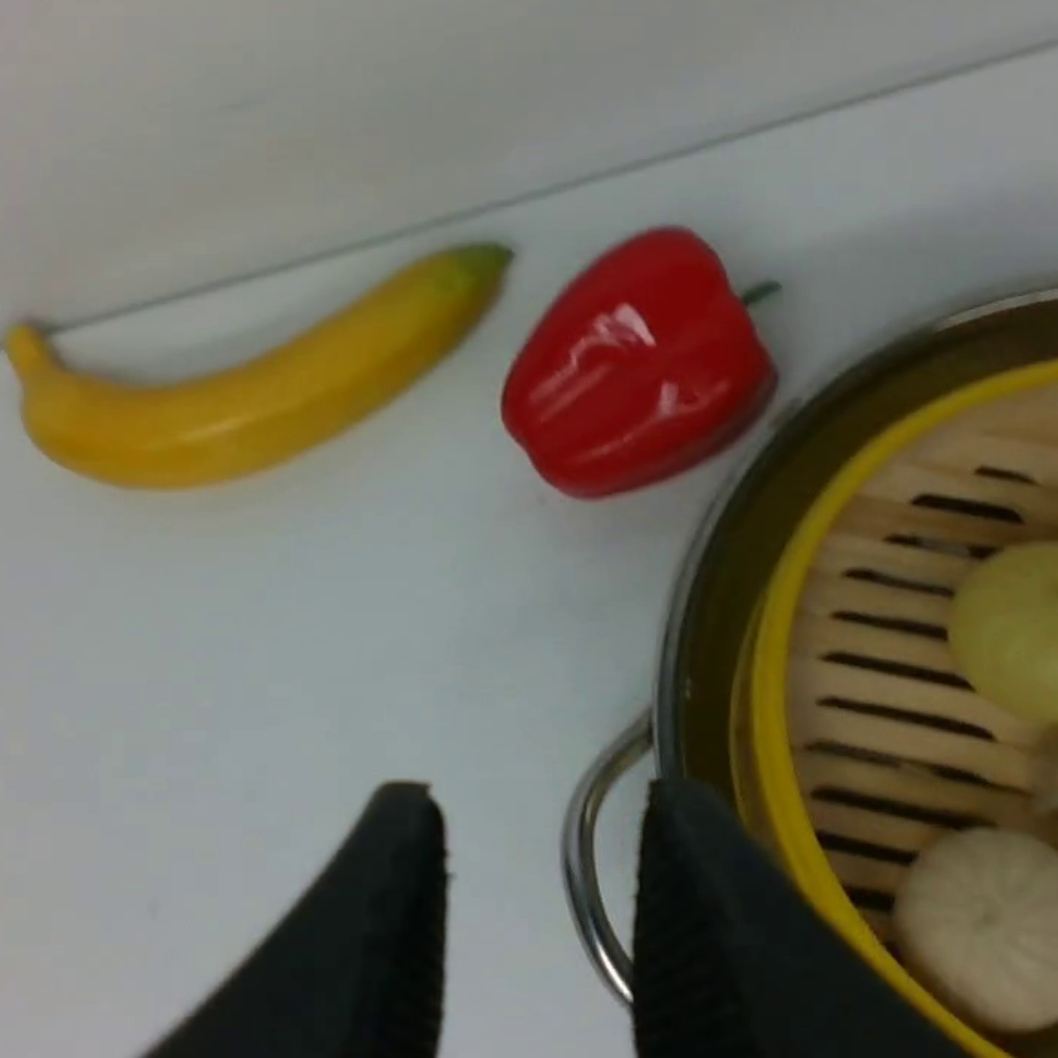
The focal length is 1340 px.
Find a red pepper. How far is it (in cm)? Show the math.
Position in the image: (640, 384)
Edges: (540, 474), (728, 286)
Size in pixels = sqrt((728 - 540)^2 + (474 - 286)^2) = 266 px
Real size: about 8.4 cm
Depth = focal length * real size / size in pixels = 1340 * 8.4 / 266 = 42.3 cm
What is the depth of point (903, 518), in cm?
42.0
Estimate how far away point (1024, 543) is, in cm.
39.1
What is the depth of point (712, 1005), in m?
0.085
